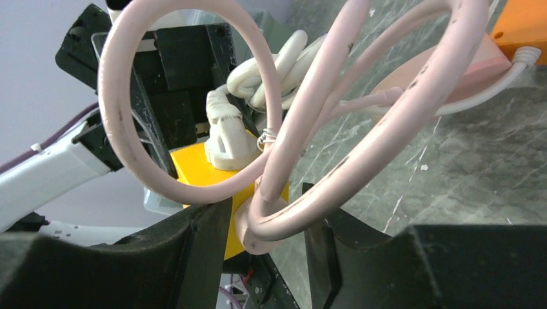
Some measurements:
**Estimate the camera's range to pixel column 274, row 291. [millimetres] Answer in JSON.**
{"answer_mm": 459}

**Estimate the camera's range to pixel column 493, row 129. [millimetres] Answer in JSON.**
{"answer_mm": 239}

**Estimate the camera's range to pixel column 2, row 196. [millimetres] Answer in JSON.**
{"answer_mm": 318}

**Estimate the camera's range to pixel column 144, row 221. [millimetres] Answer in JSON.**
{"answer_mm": 751}

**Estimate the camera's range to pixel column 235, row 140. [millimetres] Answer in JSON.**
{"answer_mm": 160}

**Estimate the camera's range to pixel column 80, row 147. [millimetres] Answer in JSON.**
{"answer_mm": 307}

